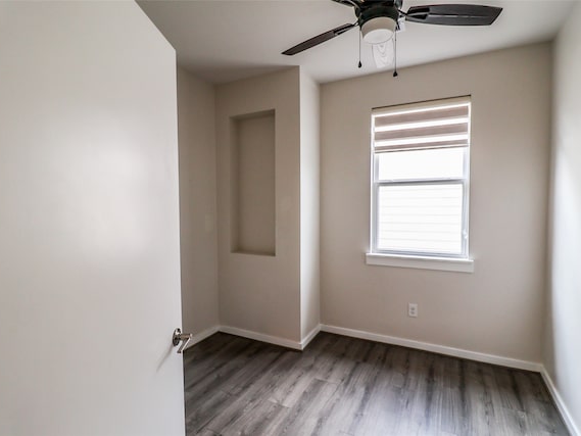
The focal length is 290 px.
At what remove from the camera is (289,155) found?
108 inches

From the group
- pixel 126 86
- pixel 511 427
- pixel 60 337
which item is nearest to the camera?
pixel 60 337

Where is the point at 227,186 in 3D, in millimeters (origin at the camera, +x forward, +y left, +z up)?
(3104, 678, 342)

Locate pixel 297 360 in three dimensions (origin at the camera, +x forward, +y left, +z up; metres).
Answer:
(2.55, -0.07, -1.27)

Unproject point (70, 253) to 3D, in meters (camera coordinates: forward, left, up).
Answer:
(0.69, 0.52, -0.08)

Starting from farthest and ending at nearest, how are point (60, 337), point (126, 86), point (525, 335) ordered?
point (525, 335) → point (126, 86) → point (60, 337)

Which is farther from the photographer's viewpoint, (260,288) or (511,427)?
(260,288)

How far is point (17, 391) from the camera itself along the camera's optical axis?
58cm

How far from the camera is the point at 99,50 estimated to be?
77 cm

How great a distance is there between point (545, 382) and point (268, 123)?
3243 mm

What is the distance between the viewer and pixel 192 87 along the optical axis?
284 centimetres

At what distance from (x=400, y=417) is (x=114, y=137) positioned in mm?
2200

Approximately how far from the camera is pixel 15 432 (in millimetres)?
572

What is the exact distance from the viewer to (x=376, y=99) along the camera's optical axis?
278cm

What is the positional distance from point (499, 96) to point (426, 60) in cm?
67

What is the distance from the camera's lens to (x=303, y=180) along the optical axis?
108 inches

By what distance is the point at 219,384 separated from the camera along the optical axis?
87.5 inches

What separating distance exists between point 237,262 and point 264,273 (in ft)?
1.15

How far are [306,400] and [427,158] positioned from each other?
2263mm

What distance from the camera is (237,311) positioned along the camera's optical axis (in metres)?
3.09

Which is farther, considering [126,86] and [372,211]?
[372,211]

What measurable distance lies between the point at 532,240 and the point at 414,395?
153cm
